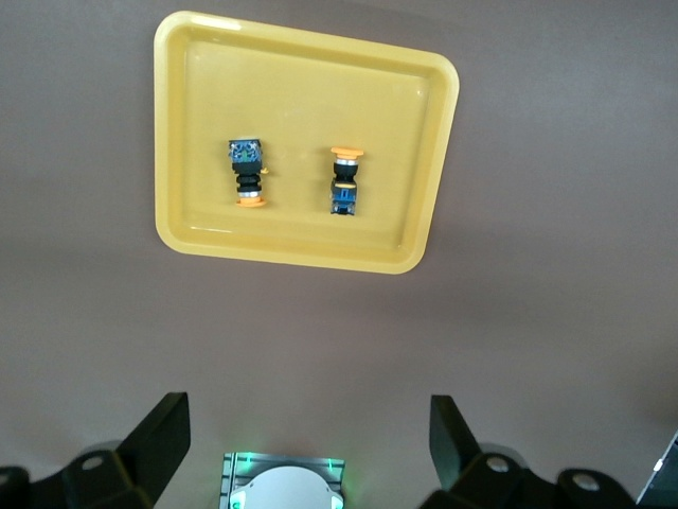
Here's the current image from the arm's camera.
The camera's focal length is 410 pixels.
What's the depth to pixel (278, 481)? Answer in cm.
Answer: Approximately 63.3 centimetres.
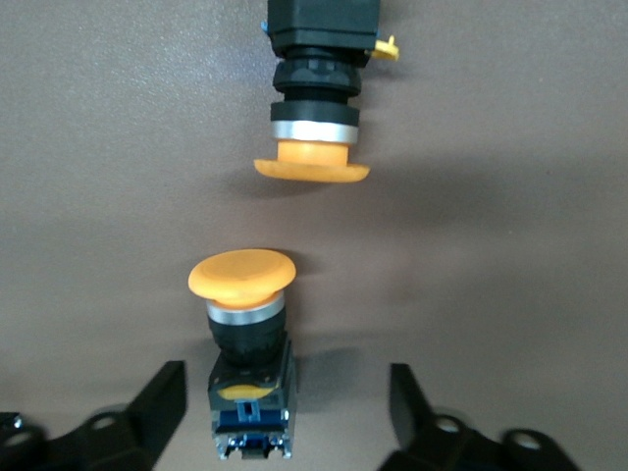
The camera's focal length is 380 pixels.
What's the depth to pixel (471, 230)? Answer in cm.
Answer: Approximately 15.3 centimetres.
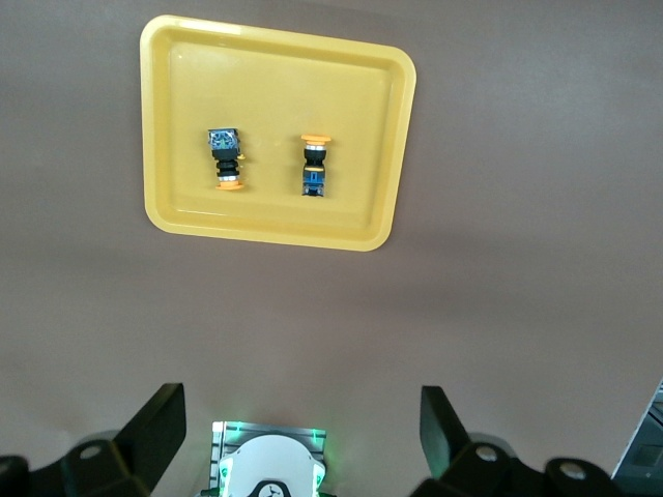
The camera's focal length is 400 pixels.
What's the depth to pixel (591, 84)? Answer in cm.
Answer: Approximately 53.5 centimetres.
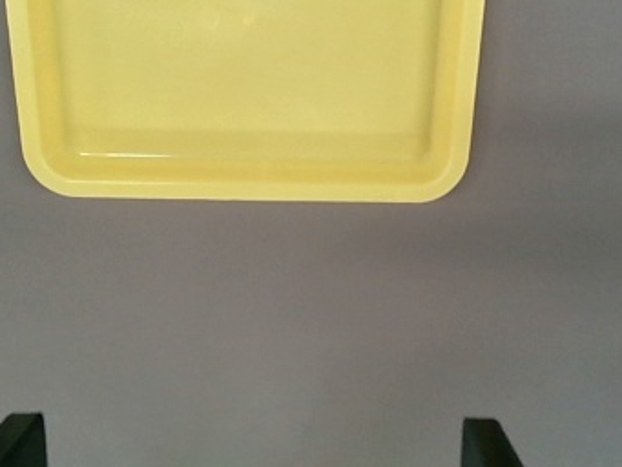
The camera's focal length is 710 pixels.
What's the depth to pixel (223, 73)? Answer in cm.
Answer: Approximately 52.8 centimetres.
